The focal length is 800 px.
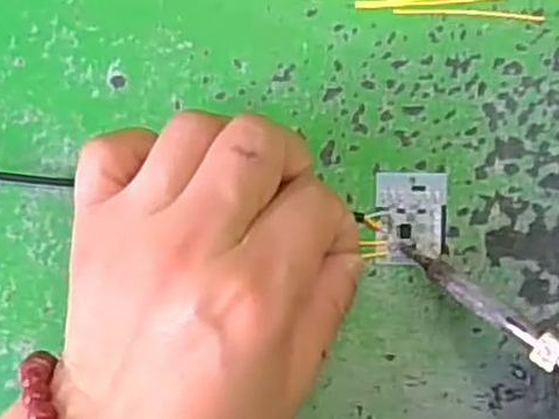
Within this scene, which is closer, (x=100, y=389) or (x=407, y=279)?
(x=100, y=389)

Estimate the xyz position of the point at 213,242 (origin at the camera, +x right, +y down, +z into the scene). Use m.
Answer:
(-0.018, 0.009, 0.222)

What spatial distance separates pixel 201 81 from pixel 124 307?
87 millimetres

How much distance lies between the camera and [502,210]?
0.919ft

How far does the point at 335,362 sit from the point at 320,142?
3.04 inches

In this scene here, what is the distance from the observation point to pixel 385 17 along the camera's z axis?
0.906 ft

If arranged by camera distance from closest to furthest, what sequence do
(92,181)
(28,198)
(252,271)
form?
(252,271)
(92,181)
(28,198)

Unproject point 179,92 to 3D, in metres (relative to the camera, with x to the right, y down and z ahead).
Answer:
(-0.034, -0.040, 0.274)

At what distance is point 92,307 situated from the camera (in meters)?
0.239

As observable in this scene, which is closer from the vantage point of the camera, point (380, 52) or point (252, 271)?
point (252, 271)

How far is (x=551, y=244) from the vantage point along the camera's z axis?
0.282 m

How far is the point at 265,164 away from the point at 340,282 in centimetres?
5.2

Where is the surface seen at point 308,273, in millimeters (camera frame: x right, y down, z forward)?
(8, 18, 228)

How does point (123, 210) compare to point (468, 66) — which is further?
point (468, 66)

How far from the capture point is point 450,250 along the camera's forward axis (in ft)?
0.919

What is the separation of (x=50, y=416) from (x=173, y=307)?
5.2cm

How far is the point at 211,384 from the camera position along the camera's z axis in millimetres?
220

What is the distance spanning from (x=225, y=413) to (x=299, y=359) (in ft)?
0.110

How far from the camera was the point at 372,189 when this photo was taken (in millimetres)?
277

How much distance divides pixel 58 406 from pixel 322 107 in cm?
13.0

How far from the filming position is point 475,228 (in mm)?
280

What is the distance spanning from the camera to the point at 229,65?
275 millimetres

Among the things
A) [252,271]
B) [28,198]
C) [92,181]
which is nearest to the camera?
[252,271]
